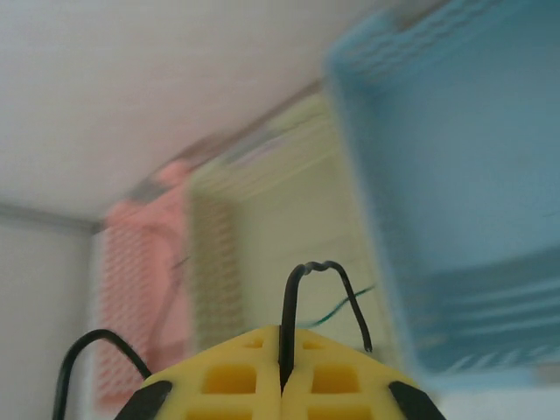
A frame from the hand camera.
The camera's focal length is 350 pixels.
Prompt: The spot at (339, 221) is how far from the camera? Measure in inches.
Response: 14.4 in from the camera.

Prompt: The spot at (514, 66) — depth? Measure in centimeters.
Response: 28.8 cm or so.

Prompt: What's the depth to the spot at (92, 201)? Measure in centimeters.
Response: Depth: 69.1 cm.

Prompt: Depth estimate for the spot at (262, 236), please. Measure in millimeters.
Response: Looks like 431 mm.

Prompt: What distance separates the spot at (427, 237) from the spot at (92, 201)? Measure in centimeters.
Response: ~64.0 cm

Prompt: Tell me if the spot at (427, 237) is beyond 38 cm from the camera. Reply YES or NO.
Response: NO.

